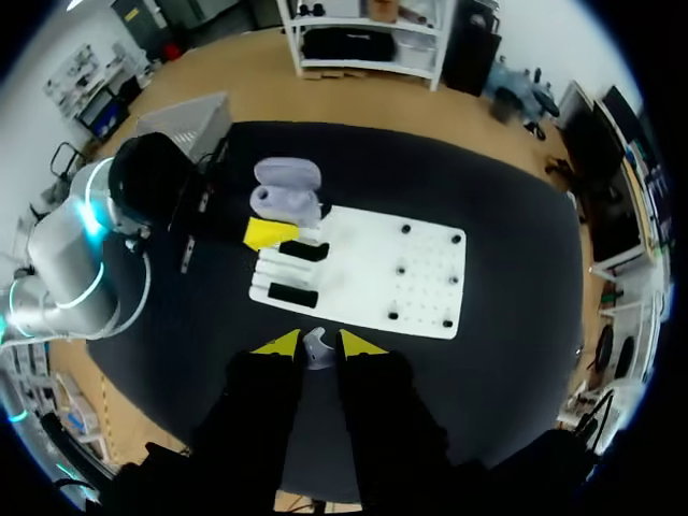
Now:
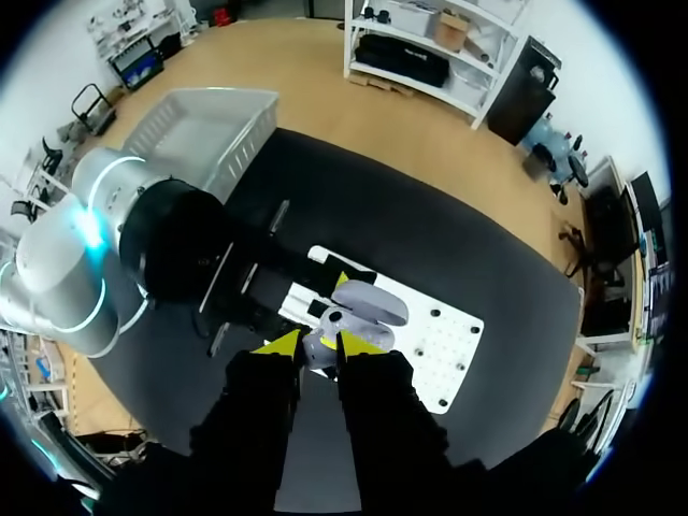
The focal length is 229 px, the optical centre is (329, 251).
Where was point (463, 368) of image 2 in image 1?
[457, 280]
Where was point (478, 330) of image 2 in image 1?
[460, 239]
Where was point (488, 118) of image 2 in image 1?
[444, 77]
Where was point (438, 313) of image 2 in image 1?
[408, 228]
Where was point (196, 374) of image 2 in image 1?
[196, 347]
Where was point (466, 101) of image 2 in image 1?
[418, 66]
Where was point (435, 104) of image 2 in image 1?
[390, 78]
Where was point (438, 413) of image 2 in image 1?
[444, 338]
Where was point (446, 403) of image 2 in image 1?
[451, 324]
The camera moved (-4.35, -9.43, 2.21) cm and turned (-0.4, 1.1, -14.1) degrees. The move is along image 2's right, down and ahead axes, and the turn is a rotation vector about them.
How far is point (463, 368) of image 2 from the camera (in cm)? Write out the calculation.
Same point in image 1: (457, 280)
Lens distortion: too large to triangulate
Estimated depth ~ 26.4 cm
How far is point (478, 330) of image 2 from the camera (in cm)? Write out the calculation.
Same point in image 1: (460, 239)
Lens distortion: too large to triangulate
Estimated depth ~ 28.0 cm
